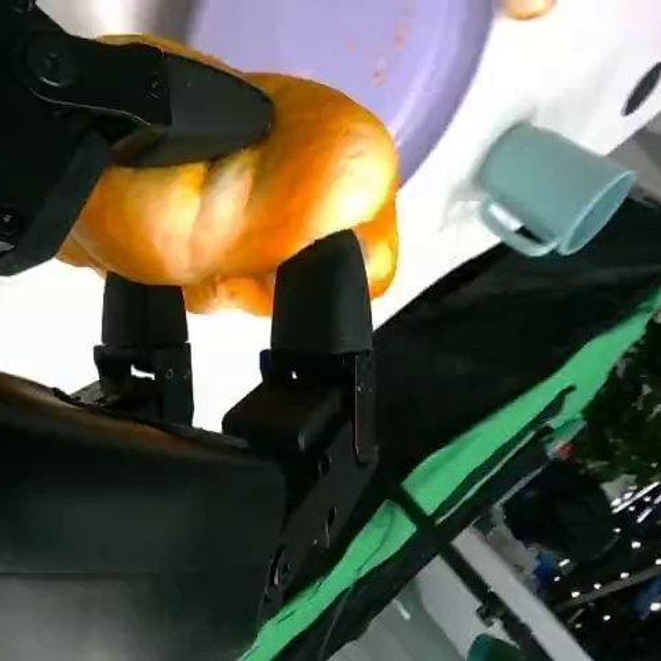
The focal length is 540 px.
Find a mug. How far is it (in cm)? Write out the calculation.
Position in the image: (551, 186)
Edge pixels: (480, 164), (604, 225)
Size in the image = sqrt((604 - 480)^2 + (225 - 164)^2) = 138 px
Real size: about 11.1 cm
Distance = focal length * real size / size in the image = 540 * 11.1 / 138 = 43.4 cm
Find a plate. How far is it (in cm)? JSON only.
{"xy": [406, 57], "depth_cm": 29.1}
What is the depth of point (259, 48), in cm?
23.3
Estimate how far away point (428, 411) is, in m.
0.789
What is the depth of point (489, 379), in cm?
80.0
